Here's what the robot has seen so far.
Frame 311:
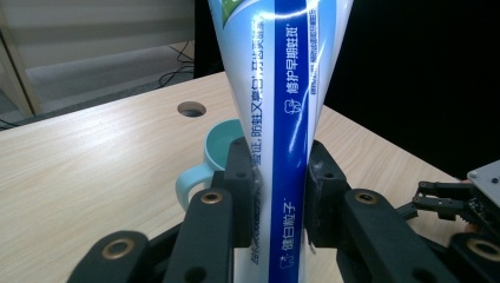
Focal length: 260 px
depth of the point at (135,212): 27.6 centimetres.
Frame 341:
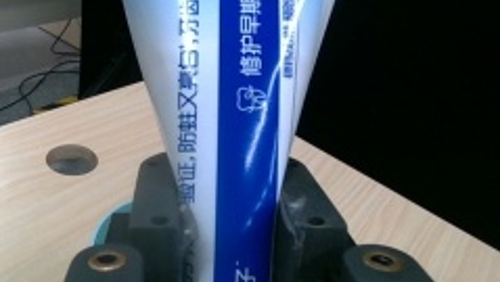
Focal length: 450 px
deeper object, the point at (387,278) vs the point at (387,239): The point at (387,239).
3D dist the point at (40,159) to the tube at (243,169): 37.6 centimetres.
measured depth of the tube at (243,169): 8.6 centimetres.
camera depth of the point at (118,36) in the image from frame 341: 142.7 centimetres.
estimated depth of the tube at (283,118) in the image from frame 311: 8.4 centimetres.
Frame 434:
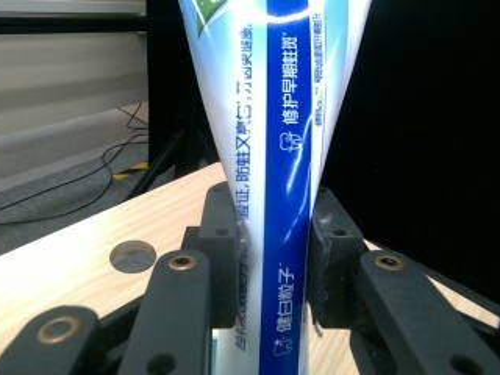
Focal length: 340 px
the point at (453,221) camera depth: 77.1 centimetres.
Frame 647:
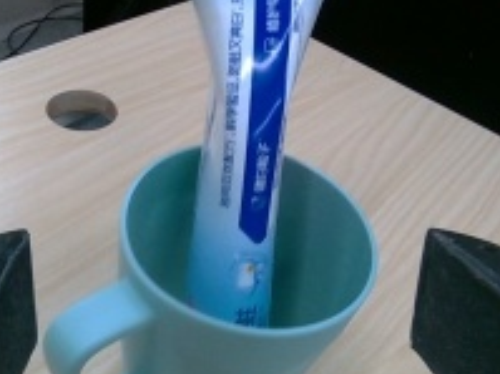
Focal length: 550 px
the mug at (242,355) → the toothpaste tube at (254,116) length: 7.1 centimetres.
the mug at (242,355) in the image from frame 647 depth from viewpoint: 15.9 centimetres.
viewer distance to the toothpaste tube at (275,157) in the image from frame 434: 8.5 centimetres.
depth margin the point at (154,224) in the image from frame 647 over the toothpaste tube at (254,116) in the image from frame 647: 4.0 centimetres.
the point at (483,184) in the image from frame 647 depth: 42.0 centimetres.
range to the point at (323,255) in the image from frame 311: 28.1 centimetres.
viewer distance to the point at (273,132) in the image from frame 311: 8.5 centimetres.
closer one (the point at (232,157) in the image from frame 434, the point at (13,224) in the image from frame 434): The point at (232,157) in the image from frame 434.
